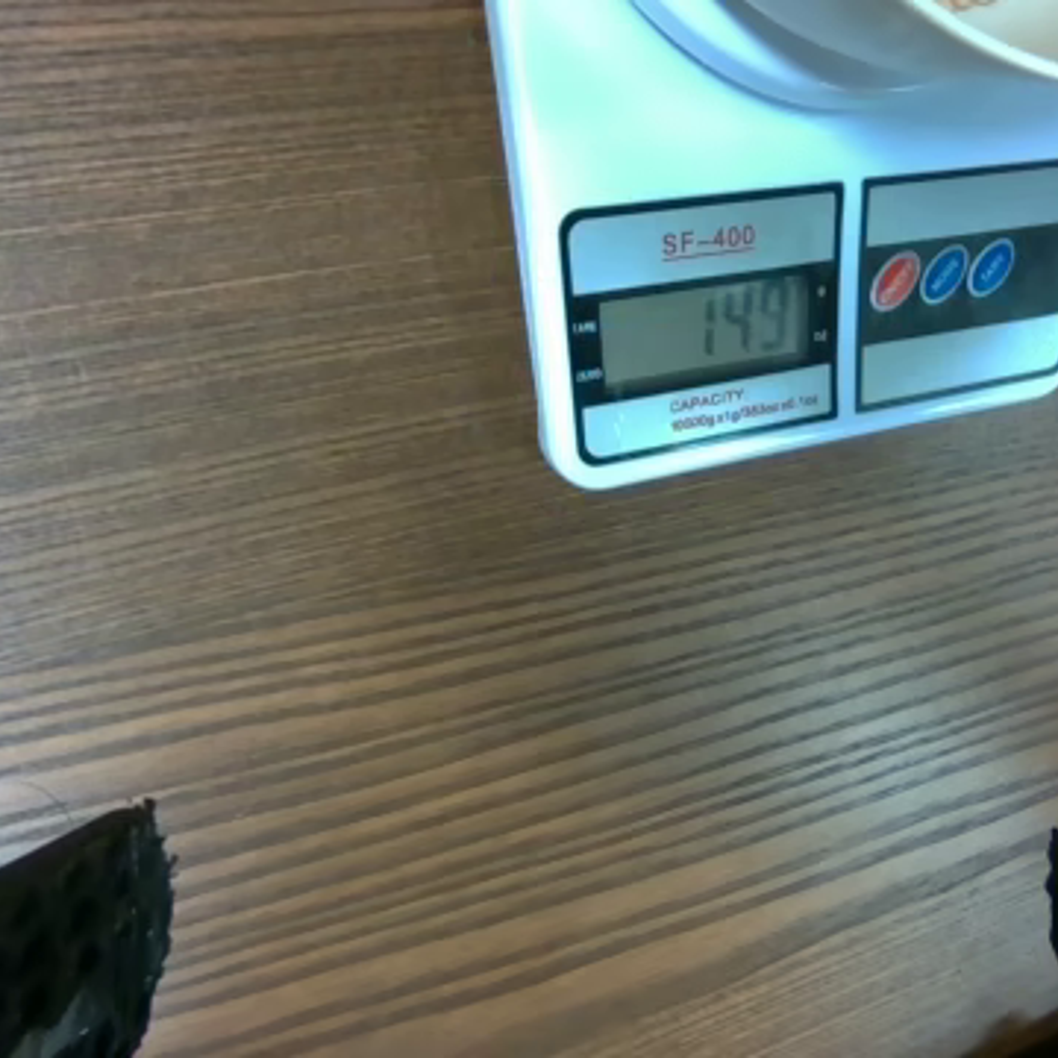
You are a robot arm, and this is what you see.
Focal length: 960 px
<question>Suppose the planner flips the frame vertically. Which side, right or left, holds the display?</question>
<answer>Right.</answer>
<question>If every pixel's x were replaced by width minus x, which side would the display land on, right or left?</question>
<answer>Left.</answer>
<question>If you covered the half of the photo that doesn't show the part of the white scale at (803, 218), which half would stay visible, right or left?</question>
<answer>Right.</answer>
